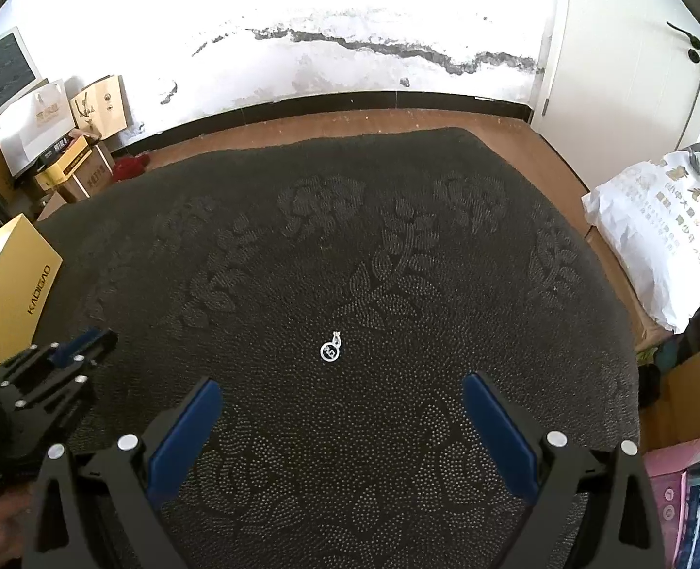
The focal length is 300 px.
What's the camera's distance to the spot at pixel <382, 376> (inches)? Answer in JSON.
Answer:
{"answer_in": 7.7}
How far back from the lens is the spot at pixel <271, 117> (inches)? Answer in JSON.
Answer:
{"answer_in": 53.1}
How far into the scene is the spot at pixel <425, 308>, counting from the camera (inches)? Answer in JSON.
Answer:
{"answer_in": 8.7}
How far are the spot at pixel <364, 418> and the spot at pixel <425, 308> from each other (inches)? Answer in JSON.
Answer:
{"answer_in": 3.7}
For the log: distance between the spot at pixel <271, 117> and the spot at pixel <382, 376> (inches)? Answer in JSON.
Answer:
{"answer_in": 61.0}
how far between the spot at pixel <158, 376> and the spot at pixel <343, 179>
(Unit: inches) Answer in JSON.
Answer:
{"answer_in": 10.5}
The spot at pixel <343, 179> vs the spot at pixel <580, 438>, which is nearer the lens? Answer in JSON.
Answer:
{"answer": "spot at pixel <580, 438>"}
